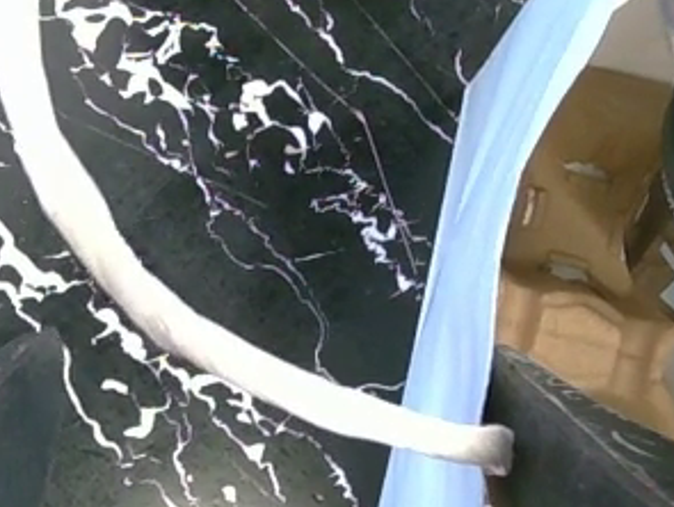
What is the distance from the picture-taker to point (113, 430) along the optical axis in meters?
0.385

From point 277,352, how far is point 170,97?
125 millimetres

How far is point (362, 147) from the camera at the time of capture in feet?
1.313

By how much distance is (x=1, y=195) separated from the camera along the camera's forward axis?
0.393 m

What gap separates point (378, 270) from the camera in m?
0.395

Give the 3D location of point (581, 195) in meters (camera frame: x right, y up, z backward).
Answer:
(0.101, 0.024, -0.378)

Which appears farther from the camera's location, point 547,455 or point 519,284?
point 519,284

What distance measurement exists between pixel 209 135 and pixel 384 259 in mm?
96

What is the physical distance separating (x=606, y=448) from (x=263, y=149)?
31.4 centimetres

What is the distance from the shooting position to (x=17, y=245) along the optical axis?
39.1 cm

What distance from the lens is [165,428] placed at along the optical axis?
0.386m

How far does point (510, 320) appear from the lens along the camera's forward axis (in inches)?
14.32

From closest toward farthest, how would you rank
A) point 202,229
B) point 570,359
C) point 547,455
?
point 547,455 → point 570,359 → point 202,229

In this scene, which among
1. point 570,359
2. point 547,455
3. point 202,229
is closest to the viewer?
point 547,455

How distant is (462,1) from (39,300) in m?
0.233

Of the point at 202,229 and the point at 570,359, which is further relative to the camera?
the point at 202,229

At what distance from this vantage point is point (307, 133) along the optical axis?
400 mm

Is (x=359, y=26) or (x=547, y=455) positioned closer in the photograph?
(x=547, y=455)

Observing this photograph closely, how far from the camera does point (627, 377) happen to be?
36.3 cm

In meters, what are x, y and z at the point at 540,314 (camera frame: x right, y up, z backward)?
(0.081, -0.024, -0.364)

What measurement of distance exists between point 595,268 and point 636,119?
6.3 cm

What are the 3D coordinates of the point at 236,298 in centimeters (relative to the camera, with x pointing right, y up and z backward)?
(-4.5, -2.0, -39.2)
